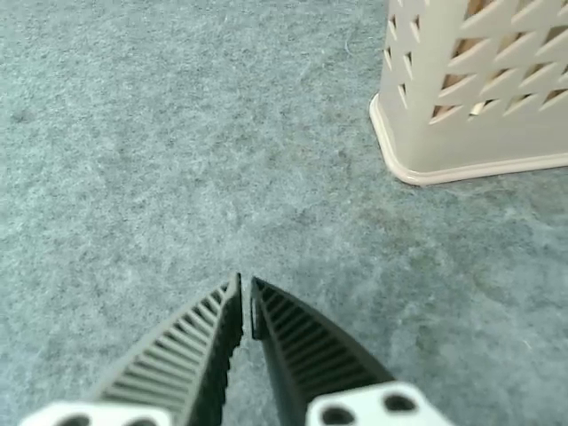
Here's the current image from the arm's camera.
[request] How much distance separates the camera from point 232,385? Use cm. Number only.
[reply] 16.0
[request] How much distance separates the camera from point 121,206? Use cm. Number only.
[reply] 21.1
[request] i need the depth for point 385,13
Use cm. Number only.
[reply] 26.2
[request] please estimate depth for point 195,285
Use cm. Number only.
[reply] 18.3
[request] If I'm looking through this camera, how far away is point 471,279? Use cm. Number only.
[reply] 17.0
